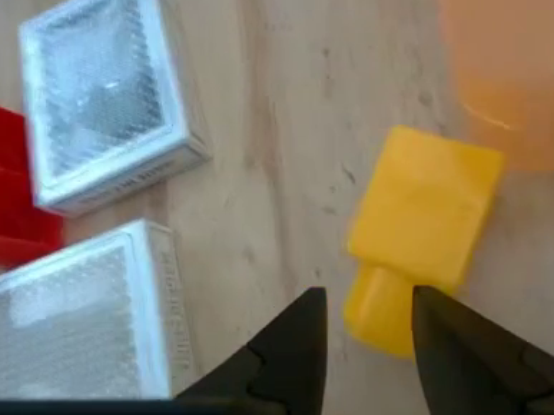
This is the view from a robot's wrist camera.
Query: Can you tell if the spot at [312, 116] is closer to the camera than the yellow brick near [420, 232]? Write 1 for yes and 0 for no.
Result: 0
